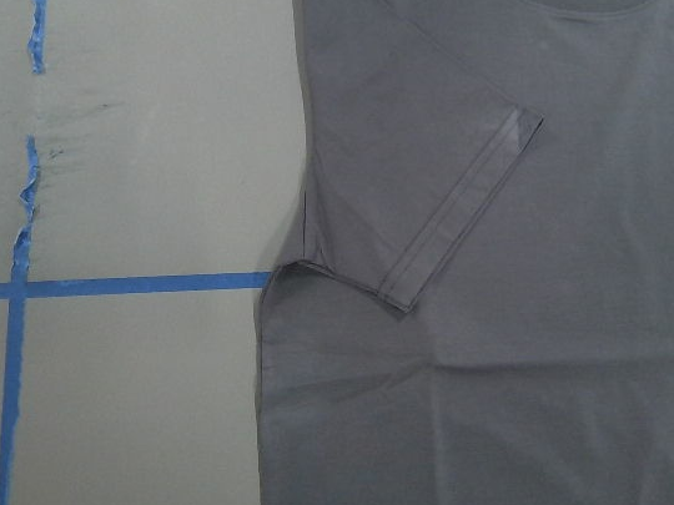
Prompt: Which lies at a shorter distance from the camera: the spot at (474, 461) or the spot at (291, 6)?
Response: It's the spot at (474, 461).

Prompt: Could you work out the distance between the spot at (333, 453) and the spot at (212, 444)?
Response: 2.8 inches

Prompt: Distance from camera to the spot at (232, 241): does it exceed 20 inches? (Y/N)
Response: N

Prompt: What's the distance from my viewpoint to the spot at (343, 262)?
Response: Close to 14.7 inches.

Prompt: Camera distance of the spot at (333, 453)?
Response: Around 13.7 inches.

